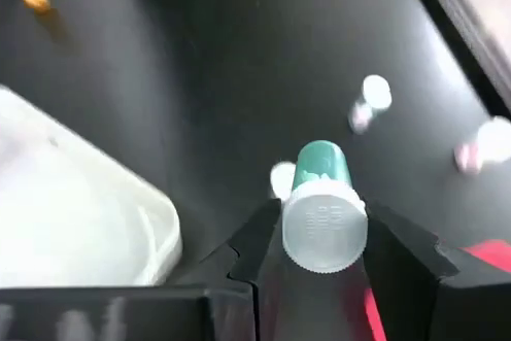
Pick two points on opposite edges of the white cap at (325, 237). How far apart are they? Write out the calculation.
Physical size ≈ 2.7 cm
Opposite edges: (325, 179), (325, 272)
Size in pixels = 272 - 179 = 93 px
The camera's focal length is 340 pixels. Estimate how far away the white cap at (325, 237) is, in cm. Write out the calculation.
Depth = focal length · physical size / size in pixels = 340 · 2.7 / 93 = 9.9 cm
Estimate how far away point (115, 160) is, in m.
0.320
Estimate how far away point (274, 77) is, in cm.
38.1
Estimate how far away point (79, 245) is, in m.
0.285
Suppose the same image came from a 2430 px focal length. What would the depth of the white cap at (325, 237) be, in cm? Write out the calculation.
Depth = focal length · physical size / size in pixels = 2430 · 2.7 / 93 = 70.5 cm
